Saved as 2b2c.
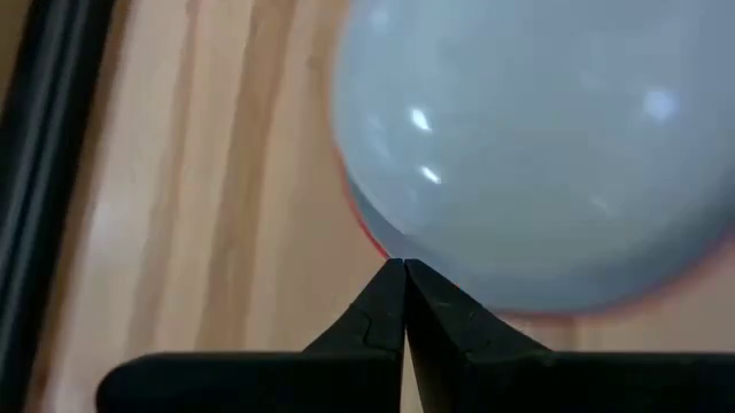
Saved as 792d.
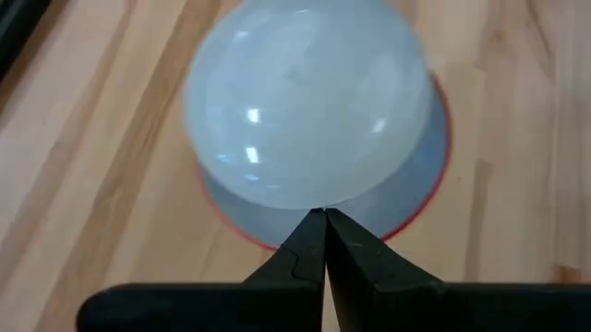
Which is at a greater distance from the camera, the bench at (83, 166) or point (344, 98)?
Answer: the bench at (83, 166)
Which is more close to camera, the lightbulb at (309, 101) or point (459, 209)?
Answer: the lightbulb at (309, 101)
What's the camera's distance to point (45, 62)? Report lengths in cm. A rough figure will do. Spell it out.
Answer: twenty-five centimetres
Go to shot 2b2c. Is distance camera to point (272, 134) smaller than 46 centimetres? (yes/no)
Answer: yes
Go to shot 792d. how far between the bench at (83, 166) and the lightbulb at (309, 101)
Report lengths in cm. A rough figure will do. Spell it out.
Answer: twenty-two centimetres
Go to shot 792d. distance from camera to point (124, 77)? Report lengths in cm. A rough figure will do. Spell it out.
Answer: twenty-six centimetres
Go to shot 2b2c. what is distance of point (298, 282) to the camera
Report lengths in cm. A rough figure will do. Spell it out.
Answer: twenty-three centimetres
